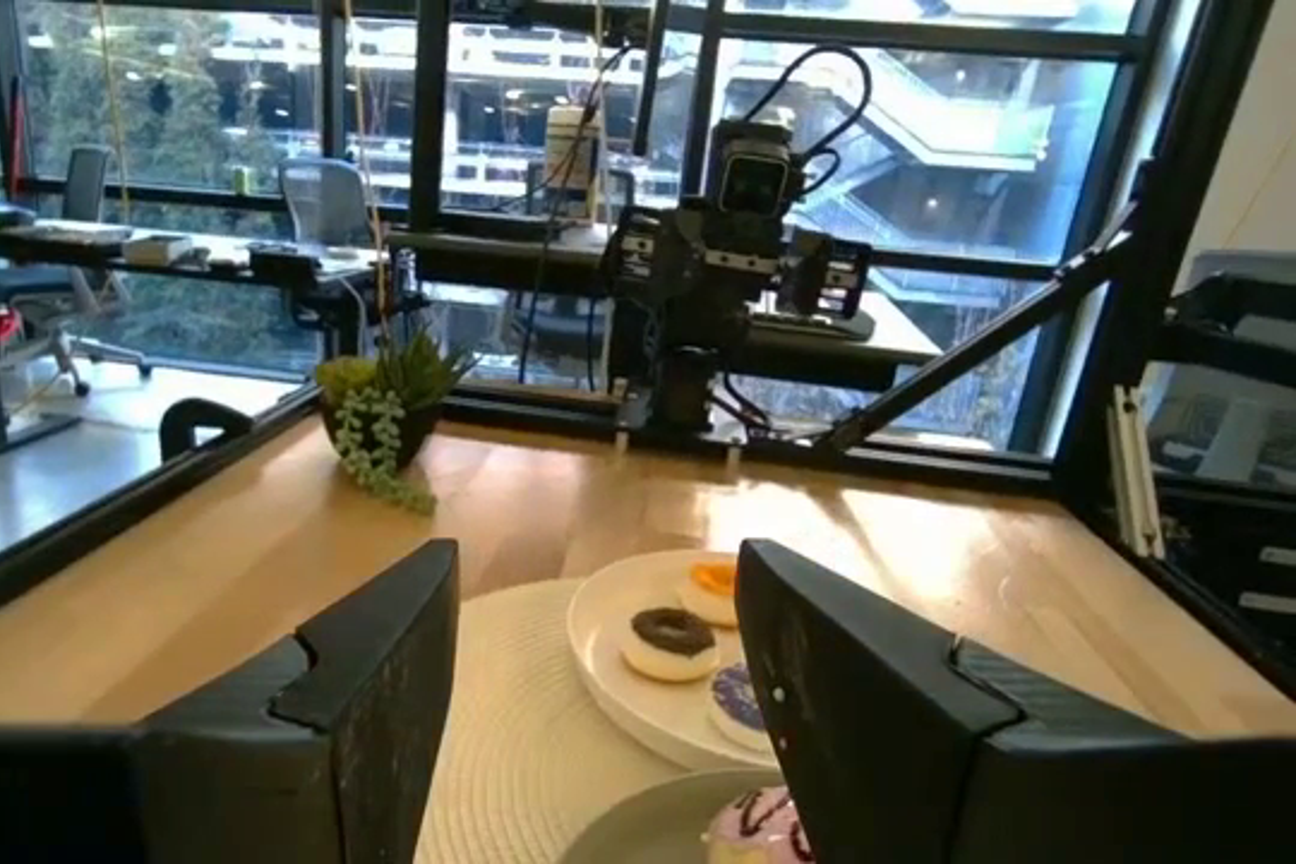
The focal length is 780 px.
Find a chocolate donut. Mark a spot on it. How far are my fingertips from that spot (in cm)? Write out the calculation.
Where the fingertips would meet: pixel (607, 577), depth ≈ 11.0 cm
Chocolate donut: pixel (675, 632), depth ≈ 41.0 cm
Ahead = object depth - fingertip depth = 41.0 - 11.0 = 30.0 cm
Right of the fingertips ≈ 6.4 cm
Down from the fingertips ≈ 8.2 cm
Straight-line distance = √(ahead² + right² + down²) = √(30.0² + 6.4² + 8.2²) = 31.8 cm
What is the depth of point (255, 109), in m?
3.633
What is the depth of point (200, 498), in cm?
57.6
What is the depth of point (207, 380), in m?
3.931
